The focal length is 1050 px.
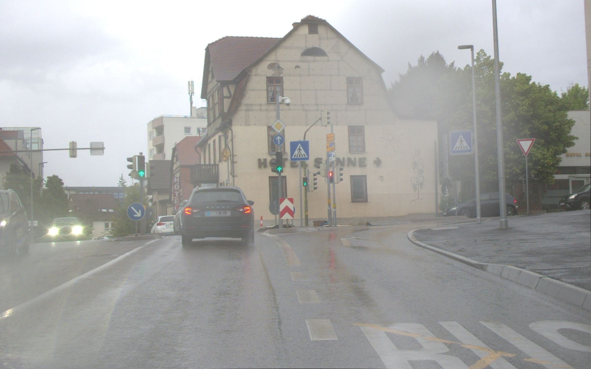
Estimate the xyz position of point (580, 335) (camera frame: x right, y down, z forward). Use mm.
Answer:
(2700, 1447, 9925)

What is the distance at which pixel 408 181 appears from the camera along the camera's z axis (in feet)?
214

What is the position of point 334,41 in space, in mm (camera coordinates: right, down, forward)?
(2529, -8479, 64848)

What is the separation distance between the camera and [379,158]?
64.9 metres

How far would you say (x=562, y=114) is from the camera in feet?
222

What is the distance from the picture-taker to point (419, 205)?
65186 millimetres

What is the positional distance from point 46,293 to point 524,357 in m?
7.88

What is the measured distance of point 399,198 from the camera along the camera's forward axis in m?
64.9

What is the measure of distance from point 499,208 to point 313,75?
3009cm

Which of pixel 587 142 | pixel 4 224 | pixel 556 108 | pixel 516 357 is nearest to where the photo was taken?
pixel 516 357

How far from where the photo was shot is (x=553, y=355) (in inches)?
351

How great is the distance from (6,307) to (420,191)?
5356 cm

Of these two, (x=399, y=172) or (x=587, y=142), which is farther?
(x=587, y=142)

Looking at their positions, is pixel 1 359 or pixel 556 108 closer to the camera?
pixel 1 359

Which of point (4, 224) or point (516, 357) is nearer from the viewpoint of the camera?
point (516, 357)

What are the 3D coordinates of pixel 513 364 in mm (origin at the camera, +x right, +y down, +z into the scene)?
(1761, 1468, 8455)

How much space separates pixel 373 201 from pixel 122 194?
3131 cm

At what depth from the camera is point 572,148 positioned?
67.1 meters

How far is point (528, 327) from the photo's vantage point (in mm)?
10643

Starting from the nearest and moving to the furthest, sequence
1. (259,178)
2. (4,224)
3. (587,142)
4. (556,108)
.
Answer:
(4,224)
(259,178)
(556,108)
(587,142)

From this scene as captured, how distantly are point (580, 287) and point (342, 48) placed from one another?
174 feet

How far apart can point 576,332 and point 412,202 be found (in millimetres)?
55178

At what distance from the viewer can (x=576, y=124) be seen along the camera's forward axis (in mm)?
66996
